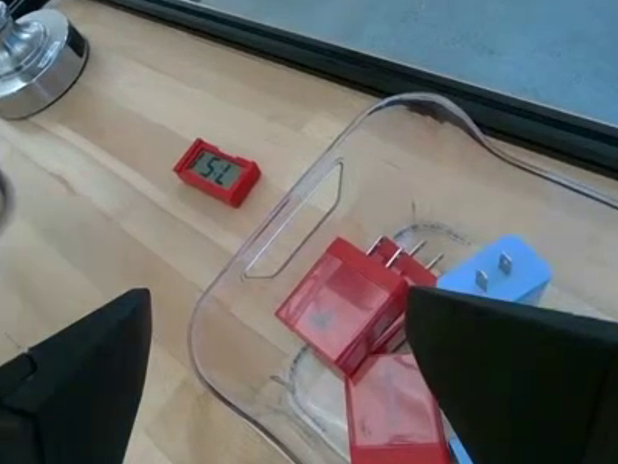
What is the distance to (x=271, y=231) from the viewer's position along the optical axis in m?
0.354

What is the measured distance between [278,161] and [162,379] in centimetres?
17.8

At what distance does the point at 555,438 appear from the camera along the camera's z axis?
0.071 meters

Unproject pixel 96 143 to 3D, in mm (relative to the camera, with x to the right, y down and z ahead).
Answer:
(-197, -83, 443)

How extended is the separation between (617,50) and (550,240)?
4.286 feet

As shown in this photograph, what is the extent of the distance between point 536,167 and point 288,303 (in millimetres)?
182

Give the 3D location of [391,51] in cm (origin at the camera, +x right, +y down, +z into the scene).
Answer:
(24.0, -53.8, 153.7)

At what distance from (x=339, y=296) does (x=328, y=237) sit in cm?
8.5

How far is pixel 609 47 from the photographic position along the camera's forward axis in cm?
137.0

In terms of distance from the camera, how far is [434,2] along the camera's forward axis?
1.590m

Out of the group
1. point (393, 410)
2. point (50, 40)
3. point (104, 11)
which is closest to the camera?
point (393, 410)

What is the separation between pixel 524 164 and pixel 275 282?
0.172m

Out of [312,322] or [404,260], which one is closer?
[312,322]

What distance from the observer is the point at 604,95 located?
131.6cm

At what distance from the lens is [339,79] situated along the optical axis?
39.9 cm

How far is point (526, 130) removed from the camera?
0.330 m

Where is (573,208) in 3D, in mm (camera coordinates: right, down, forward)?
(152, -14, 315)

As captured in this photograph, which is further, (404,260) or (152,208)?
(152,208)

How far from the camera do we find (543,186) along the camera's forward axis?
325 millimetres

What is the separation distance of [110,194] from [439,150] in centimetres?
26.3

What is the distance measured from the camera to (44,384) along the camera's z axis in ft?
0.197

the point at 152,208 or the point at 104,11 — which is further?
the point at 104,11

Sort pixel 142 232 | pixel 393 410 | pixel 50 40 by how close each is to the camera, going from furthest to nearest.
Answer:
1. pixel 50 40
2. pixel 142 232
3. pixel 393 410
